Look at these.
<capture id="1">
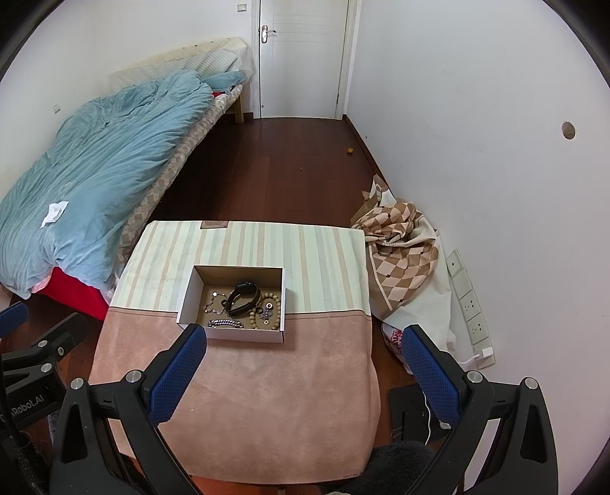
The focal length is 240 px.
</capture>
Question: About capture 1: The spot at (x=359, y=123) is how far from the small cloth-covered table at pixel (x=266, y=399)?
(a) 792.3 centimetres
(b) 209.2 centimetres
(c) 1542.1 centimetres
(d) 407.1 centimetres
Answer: b

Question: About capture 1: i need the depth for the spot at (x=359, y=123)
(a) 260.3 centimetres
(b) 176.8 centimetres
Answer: b

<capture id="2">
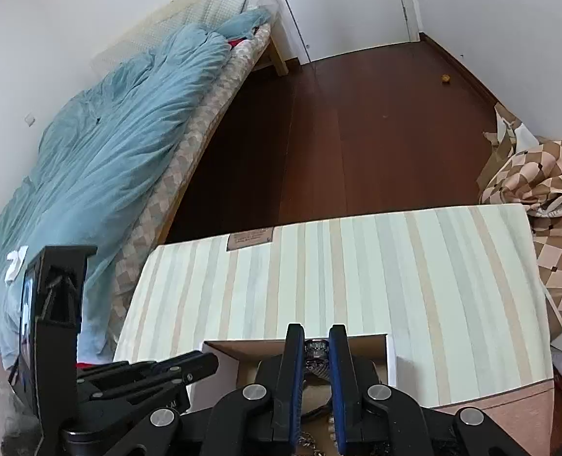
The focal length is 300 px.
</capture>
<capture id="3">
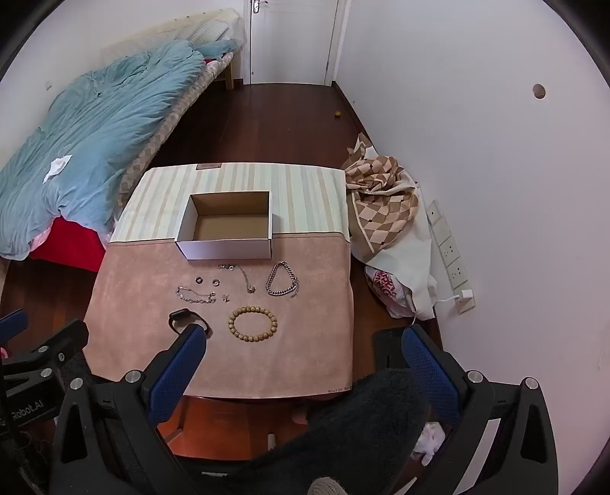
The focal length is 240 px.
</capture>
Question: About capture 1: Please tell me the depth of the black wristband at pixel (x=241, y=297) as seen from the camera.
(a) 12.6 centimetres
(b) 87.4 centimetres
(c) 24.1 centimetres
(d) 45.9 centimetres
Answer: d

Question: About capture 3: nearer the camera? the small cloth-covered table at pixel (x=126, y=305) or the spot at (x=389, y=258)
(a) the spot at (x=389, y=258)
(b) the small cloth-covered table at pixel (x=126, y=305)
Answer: b

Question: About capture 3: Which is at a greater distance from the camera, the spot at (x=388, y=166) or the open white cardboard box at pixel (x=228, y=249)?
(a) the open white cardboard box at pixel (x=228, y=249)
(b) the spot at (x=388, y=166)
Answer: b

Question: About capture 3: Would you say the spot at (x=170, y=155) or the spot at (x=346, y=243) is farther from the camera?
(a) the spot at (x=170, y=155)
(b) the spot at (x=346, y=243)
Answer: a

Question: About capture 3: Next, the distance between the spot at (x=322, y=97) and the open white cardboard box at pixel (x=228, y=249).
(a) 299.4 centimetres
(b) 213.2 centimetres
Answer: b

